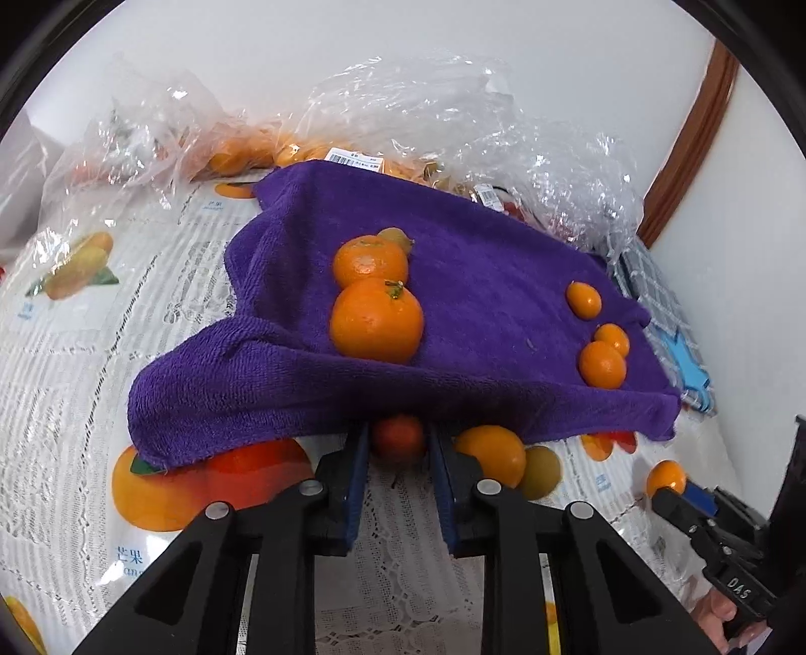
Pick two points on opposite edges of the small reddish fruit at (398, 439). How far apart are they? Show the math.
Actual size ≈ 1.7 cm
Endpoints: (398, 415), (398, 461)
Size in pixels = 461 − 415 = 46 px
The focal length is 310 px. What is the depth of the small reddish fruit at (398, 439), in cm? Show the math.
Depth = focal length × actual size / size in pixels = 310 × 1.7 / 46 = 11.5 cm
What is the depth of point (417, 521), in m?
0.11
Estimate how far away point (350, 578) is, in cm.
8.7
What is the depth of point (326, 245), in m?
0.20
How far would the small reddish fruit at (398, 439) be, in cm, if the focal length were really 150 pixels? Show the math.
Depth = focal length × actual size / size in pixels = 150 × 1.7 / 46 = 5.5 cm
